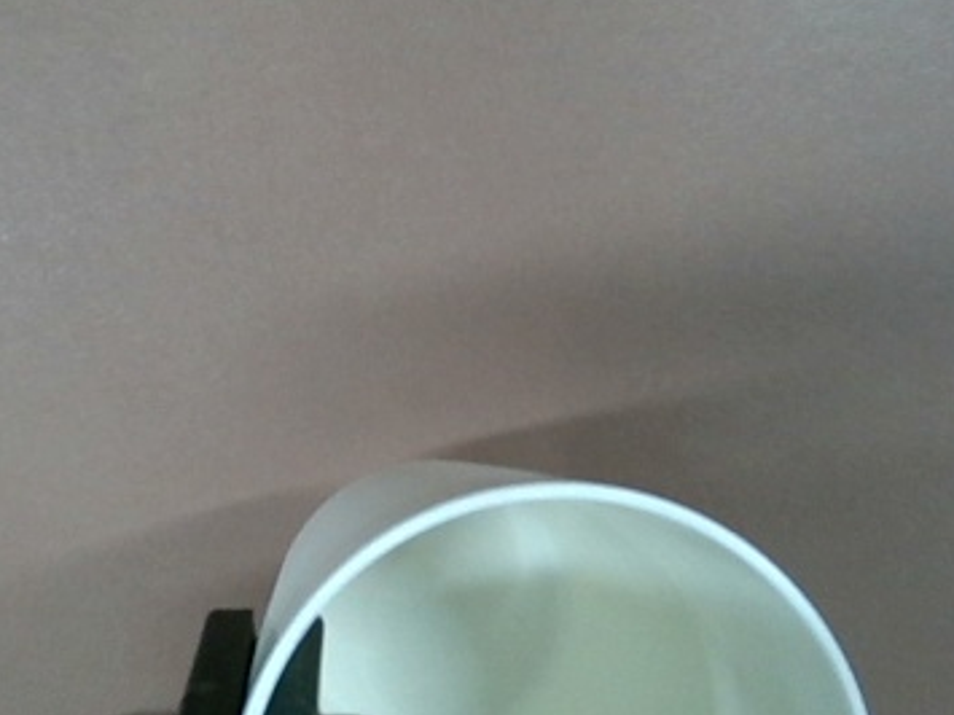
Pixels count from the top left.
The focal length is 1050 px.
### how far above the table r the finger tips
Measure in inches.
2.8 inches

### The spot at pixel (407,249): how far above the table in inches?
0.0 inches

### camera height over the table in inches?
9.1 inches

